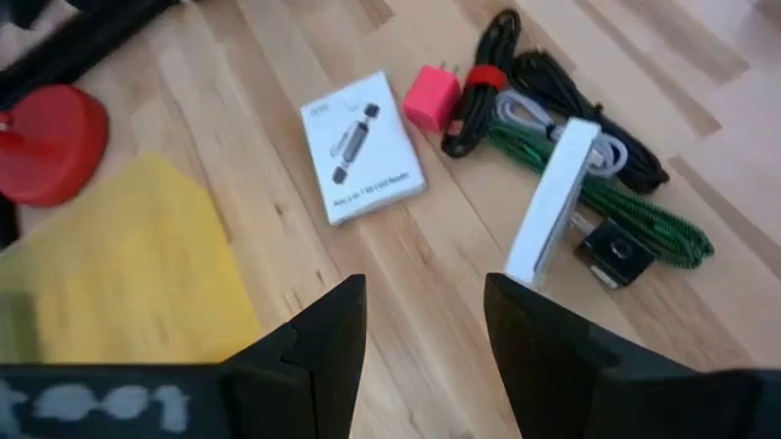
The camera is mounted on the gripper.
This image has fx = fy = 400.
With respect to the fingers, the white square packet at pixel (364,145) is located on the left.
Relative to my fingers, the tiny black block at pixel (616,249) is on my right.
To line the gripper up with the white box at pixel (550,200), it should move 0.07 meters to the right and 0.00 meters up.
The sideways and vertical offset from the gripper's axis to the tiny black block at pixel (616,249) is 0.13 meters to the right and 0.05 meters down.
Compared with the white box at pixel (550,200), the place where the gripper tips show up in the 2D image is lower.
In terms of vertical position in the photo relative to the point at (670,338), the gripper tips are further up.
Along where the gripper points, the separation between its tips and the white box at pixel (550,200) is 0.09 meters.
